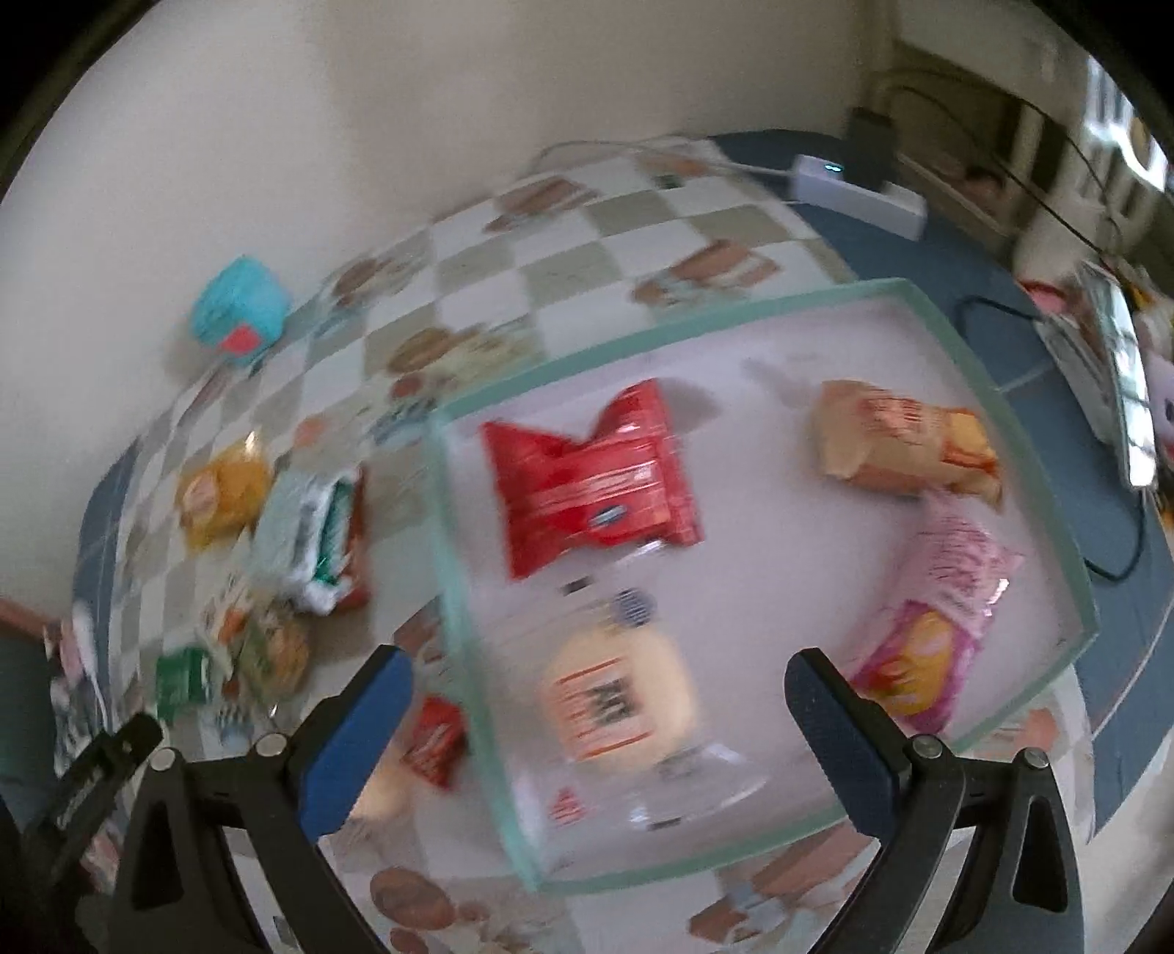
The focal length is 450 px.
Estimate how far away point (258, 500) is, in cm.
25.3
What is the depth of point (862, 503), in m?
0.19
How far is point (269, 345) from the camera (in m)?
0.35
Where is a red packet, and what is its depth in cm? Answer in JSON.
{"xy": [588, 485], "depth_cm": 17.8}
